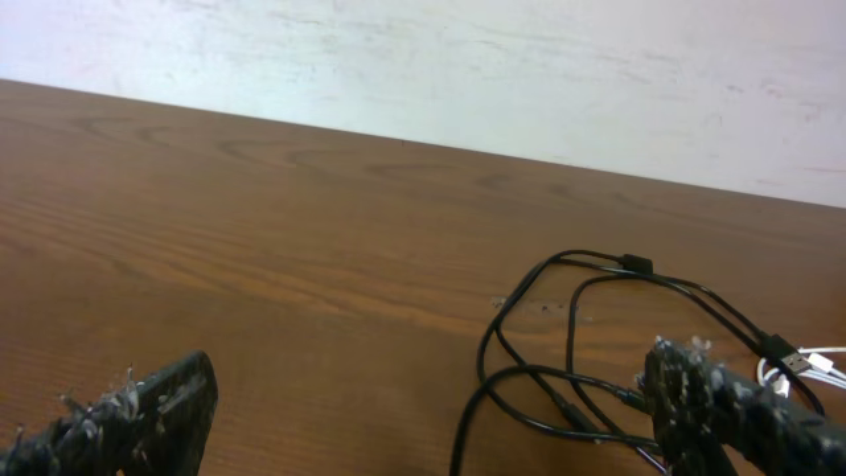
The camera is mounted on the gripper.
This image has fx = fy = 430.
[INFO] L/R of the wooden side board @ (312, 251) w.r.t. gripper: left
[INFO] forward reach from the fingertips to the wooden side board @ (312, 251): 10.4 inches
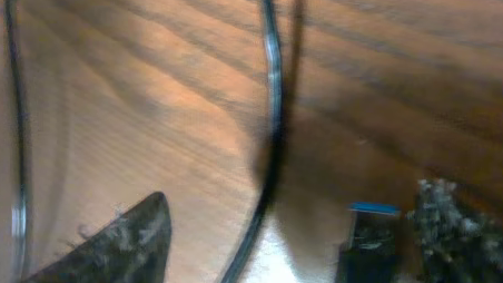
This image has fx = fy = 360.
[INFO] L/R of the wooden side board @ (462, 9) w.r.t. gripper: right
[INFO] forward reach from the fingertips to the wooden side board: 1.1 inches
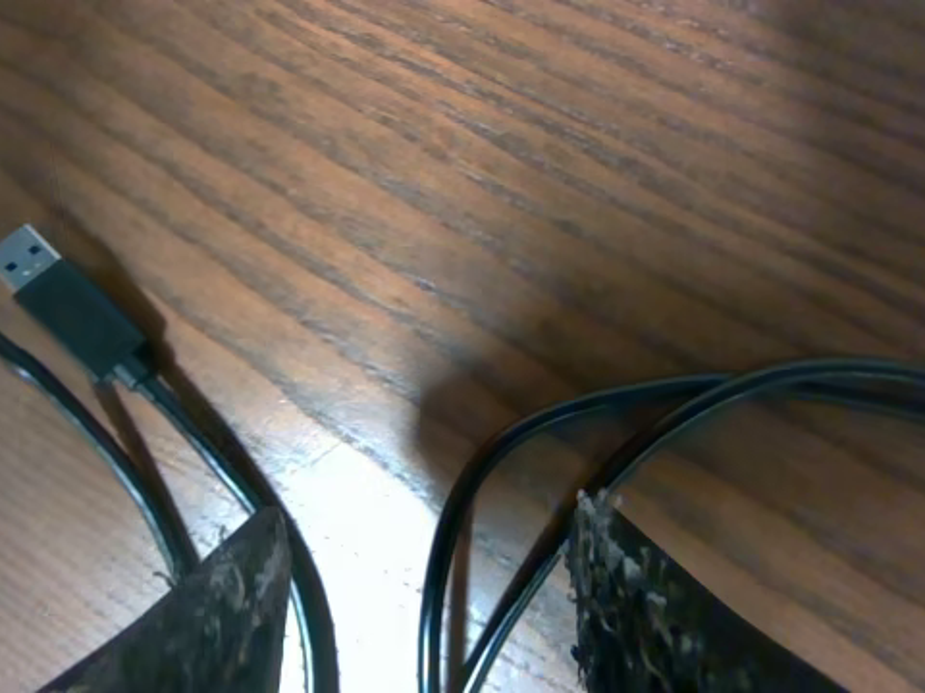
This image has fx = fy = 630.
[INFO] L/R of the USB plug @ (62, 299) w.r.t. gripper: left
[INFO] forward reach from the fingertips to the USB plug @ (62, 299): 2.1 inches
